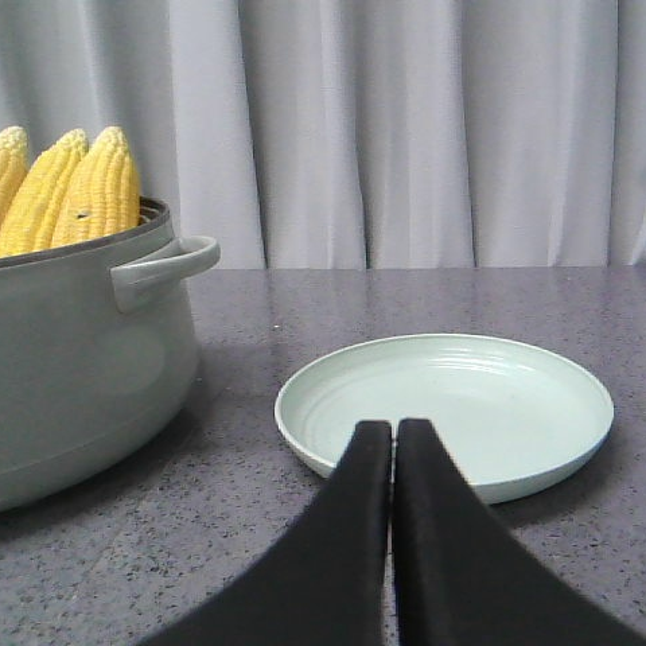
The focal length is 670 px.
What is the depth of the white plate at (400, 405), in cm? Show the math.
True size ~ 19.2 cm
Endpoints: (282, 386), (604, 438)
Apparent size = sqrt((604 - 282)**2 + (438 - 386)**2) = 326 px
Distance from the camera = focal length * true size / apparent size = 670 * 19.2 / 326 = 39.5 cm
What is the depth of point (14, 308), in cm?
30.4
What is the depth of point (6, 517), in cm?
34.2
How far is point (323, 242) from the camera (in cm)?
80.2
